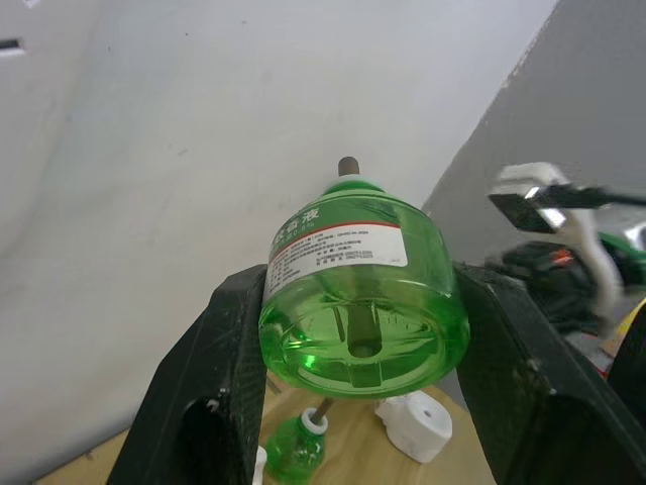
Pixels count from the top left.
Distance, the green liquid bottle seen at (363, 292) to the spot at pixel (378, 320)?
0.8 cm

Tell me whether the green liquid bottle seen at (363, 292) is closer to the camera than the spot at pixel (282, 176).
yes

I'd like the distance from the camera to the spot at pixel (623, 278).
20.5 cm

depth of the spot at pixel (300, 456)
29.8 cm

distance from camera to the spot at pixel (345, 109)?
27.8 cm

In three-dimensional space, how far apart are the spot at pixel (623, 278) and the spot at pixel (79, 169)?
25.6 cm

